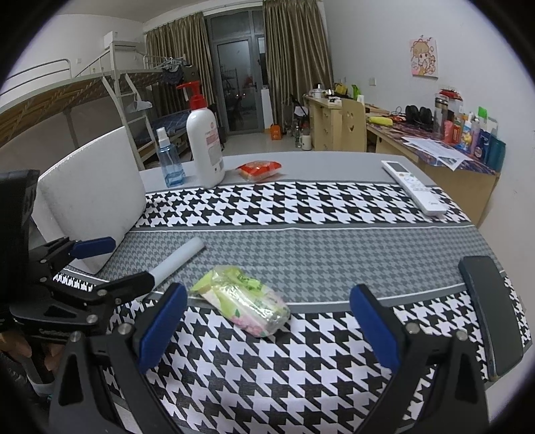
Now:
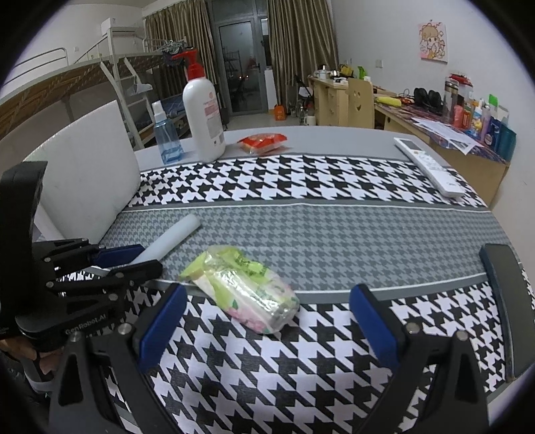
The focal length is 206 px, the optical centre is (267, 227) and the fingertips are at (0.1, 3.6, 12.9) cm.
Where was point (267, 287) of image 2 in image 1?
[263, 299]
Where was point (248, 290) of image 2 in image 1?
[248, 301]
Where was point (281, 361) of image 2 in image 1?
[275, 359]
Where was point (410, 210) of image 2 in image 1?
[392, 230]
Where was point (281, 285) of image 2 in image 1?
[275, 298]
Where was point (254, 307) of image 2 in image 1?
[253, 315]
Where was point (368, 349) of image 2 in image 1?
[350, 350]
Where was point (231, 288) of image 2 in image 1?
[234, 300]
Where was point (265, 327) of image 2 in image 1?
[262, 330]
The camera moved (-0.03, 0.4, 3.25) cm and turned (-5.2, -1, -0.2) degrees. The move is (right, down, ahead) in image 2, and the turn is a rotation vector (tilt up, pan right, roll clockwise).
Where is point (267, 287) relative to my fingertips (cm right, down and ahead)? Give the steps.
In image 1: (263, 299)
Lens distortion: small
With the camera's turn undone = (263, 299) rotated by (5.2, 1, 0.2) degrees = (266, 279)
Parallax in y = 279 - 287 = -8 px, too small to triangulate
Depth ≈ 12.3 cm
Right of the camera = (x - centre x) · depth / focal length = (267 - 267) · 12.3 / 206 = 0.0 cm
Down from the camera = (y - centre y) · depth / focal length = (287 - 227) · 12.3 / 206 = 3.6 cm
Offset = (right, down, depth) - fingertips = (0.0, 3.6, 12.3) - (0.1, 3.6, 12.9) = (-0.1, 0.0, -0.6) cm
Between the fingers? yes
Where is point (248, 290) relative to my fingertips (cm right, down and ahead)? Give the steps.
In image 1: (248, 301)
Lens distortion: too large to triangulate
Depth ≈ 12.4 cm
Right of the camera ≈ -1.2 cm
Down from the camera ≈ 4.0 cm
Offset = (right, down, depth) - fingertips = (-1.2, 4.0, 12.4) - (0.1, 3.6, 12.9) = (-1.3, 0.4, -0.5) cm
Between the fingers? yes
